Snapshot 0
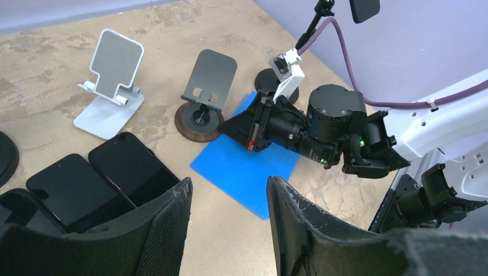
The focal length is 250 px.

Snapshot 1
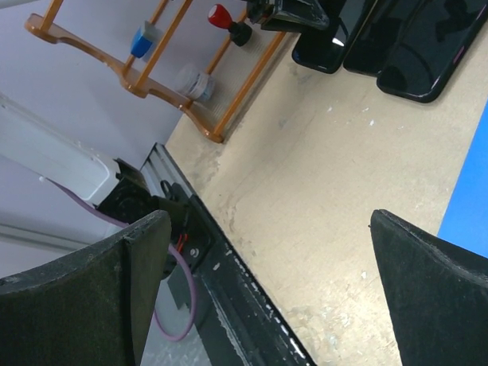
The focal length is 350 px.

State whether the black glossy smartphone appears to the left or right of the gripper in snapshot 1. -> Right.
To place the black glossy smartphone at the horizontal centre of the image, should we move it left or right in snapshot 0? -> Right.
